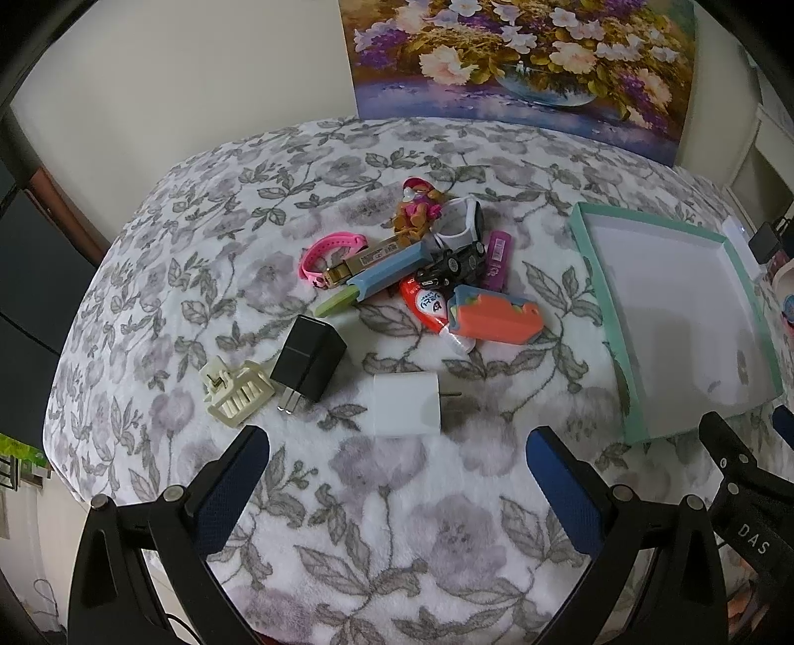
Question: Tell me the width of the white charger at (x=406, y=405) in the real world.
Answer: Just about 4.2 centimeters.

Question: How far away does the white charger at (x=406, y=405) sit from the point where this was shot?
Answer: 18.9 centimeters.

